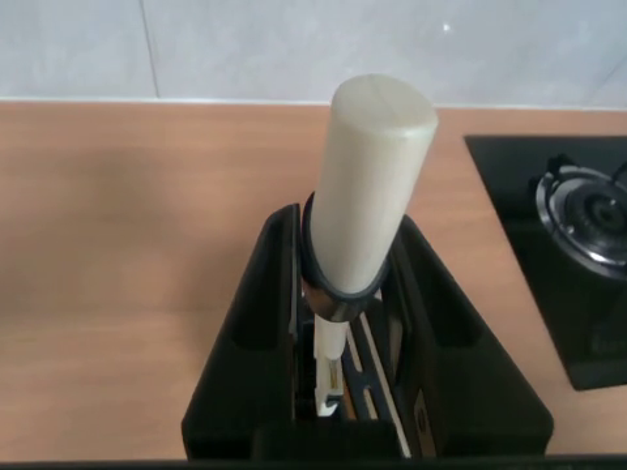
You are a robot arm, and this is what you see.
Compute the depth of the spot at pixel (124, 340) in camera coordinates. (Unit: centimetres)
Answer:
Approx. 43.9 cm.
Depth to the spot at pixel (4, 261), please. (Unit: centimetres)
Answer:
Approx. 45.6 cm.
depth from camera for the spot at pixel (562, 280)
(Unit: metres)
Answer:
Approx. 0.521 m.
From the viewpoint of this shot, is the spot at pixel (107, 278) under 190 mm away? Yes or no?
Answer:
No.
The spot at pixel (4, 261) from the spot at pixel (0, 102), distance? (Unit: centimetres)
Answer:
Approx. 23.0 cm.
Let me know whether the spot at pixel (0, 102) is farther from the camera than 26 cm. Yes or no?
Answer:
Yes.
